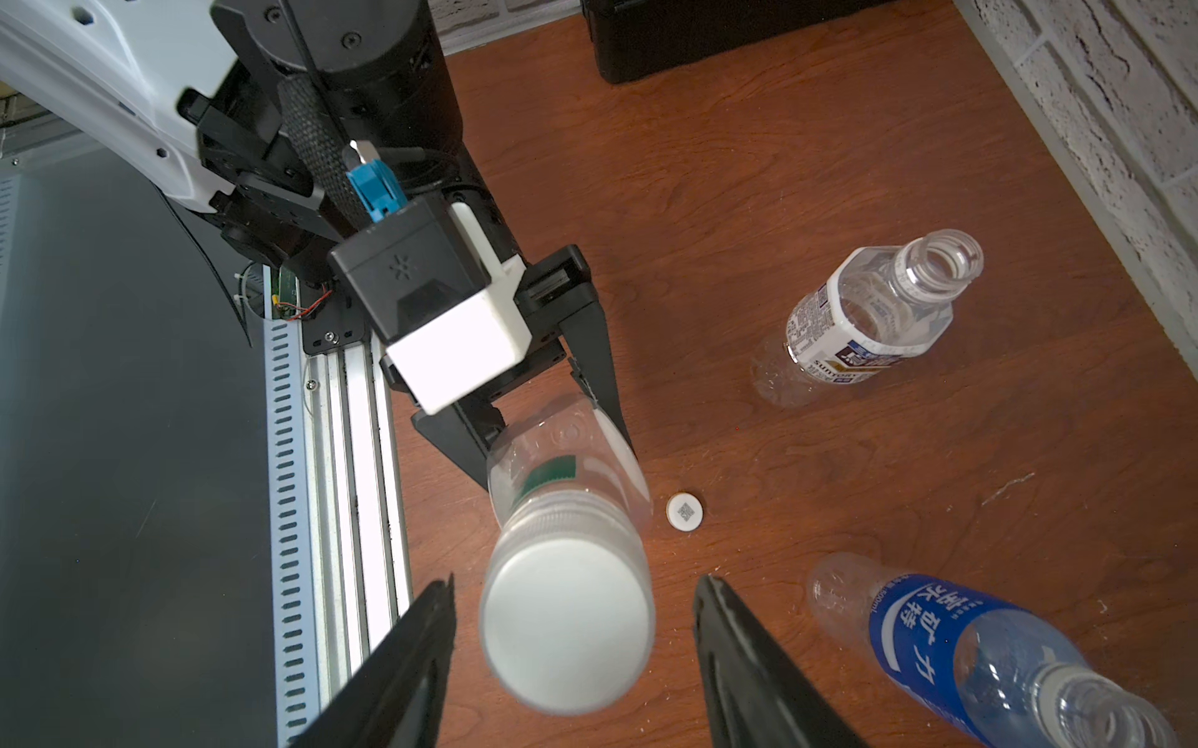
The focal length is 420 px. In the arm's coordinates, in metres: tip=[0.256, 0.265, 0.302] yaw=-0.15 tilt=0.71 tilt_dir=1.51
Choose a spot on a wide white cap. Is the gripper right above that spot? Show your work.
Wide white cap: pixel (568, 593)
Where the gripper would land: (580, 606)
Offset right in the image ≈ -0.002 m
Offset up in the image ≈ 0.005 m
Image right, in the arm's axes = (cos(yaw), sin(yaw)) = (cos(-0.15), sin(-0.15)) = (0.989, -0.149)
Image up, in the arm's axes = (-sin(yaw), cos(yaw)) = (0.149, 0.989)
Move = offset right × image right + offset up × image up = -0.002 × (0.989, -0.149) + 0.005 × (0.149, 0.989) = (-0.001, 0.005) m
New position = tip + move = (0.256, 0.265) + (-0.001, 0.005) = (0.255, 0.270) m
Distance to move = √((-0.001)² + 0.005²) = 0.005 m
Lined up (within 0.02 m)? 0.005 < 0.02, so yes
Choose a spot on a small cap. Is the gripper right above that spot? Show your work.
Small cap: pixel (684, 510)
Where the gripper would land: (580, 606)
Offset right in the image ≈ 0.070 m
Offset up in the image ≈ 0.004 m
Image right, in the arm's axes = (cos(yaw), sin(yaw)) = (cos(-0.15), sin(-0.15)) = (0.989, -0.149)
Image up, in the arm's axes = (-sin(yaw), cos(yaw)) = (0.149, 0.989)
Move = offset right × image right + offset up × image up = 0.070 × (0.989, -0.149) + 0.004 × (0.149, 0.989) = (0.070, -0.006) m
New position = tip + move = (0.256, 0.265) + (0.070, -0.006) = (0.326, 0.259) m
Distance to move = √(0.070² + (-0.006)²) = 0.070 m
Lined up (within 0.02 m)? 0.070 ≥ 0.02, so no
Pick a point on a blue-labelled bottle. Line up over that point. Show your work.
Blue-labelled bottle: pixel (983, 663)
Where the gripper would land: (580, 606)
Offset right in the image ≈ 0.174 m
Offset up in the image ≈ -0.047 m
Image right, in the arm's axes = (cos(yaw), sin(yaw)) = (cos(-0.15), sin(-0.15)) = (0.989, -0.149)
Image up, in the arm's axes = (-sin(yaw), cos(yaw)) = (0.149, 0.989)
Move = offset right × image right + offset up × image up = 0.174 × (0.989, -0.149) + (-0.047) × (0.149, 0.989) = (0.165, -0.072) m
New position = tip + move = (0.256, 0.265) + (0.165, -0.072) = (0.421, 0.193) m
Distance to move = √(0.165² + (-0.072)²) = 0.180 m
Lined up before the move (within 0.02 m)? 0.180 ≥ 0.02, so no
